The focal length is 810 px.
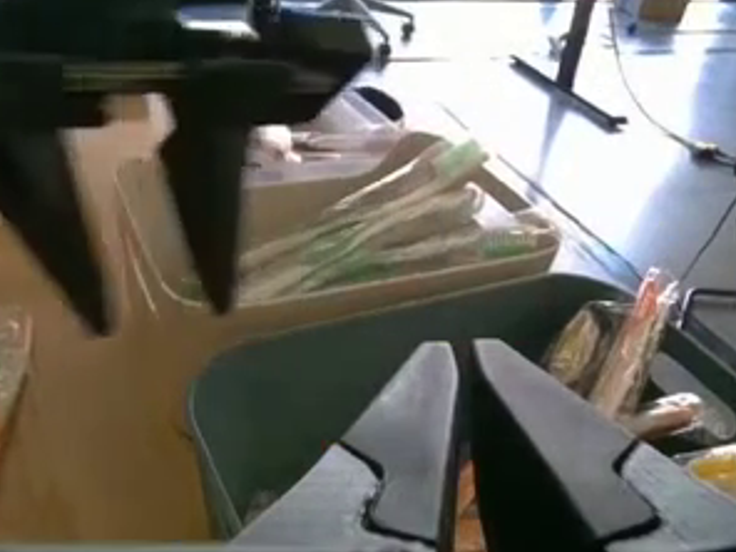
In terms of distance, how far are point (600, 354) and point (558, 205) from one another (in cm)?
213.5

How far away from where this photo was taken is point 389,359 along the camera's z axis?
33.1 centimetres

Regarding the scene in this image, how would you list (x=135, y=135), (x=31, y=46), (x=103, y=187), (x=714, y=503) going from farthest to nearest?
(x=135, y=135) > (x=103, y=187) > (x=31, y=46) > (x=714, y=503)

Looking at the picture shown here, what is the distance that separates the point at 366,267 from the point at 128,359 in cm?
12.4

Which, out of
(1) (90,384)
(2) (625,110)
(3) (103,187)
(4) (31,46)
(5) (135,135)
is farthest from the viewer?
(2) (625,110)

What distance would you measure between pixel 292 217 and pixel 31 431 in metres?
0.167

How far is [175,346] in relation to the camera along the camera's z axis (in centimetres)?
32.8

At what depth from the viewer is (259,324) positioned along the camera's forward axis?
0.311 metres

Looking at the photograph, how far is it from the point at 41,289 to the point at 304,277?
0.147 metres

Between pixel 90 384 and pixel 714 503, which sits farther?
pixel 90 384

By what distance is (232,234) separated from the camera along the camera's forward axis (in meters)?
0.249

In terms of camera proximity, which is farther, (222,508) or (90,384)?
(90,384)

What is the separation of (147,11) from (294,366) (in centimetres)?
13.7

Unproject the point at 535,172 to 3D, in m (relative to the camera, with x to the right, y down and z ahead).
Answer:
(0.541, -0.335, 2.572)

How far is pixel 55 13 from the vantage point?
230mm

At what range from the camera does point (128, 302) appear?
0.435 metres

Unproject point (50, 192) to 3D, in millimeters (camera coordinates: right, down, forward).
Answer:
(-86, -23, 220)

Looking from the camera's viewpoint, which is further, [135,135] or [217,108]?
[135,135]

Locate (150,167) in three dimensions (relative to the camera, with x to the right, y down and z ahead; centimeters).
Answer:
(-10.8, -5.4, 40.2)

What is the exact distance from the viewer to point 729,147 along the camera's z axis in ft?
9.625

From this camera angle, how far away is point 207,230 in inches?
9.72

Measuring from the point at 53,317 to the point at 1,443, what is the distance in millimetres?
88

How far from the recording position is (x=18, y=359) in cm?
38.5
